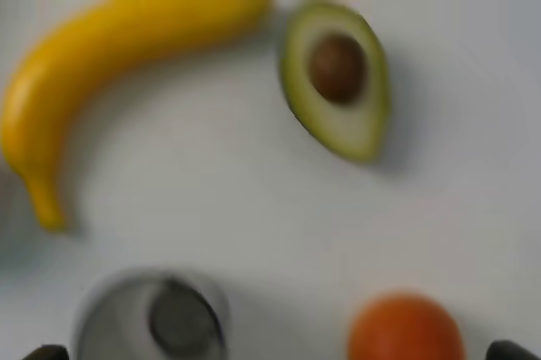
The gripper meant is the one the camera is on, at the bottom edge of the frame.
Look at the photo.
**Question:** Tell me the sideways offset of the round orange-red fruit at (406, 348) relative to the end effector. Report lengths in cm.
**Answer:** 8.5 centimeters right

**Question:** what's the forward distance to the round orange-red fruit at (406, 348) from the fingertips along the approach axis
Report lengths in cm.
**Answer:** 15.9 centimeters

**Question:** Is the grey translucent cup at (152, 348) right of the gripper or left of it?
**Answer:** left

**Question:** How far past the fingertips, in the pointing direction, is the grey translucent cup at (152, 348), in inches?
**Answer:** 6.0 inches

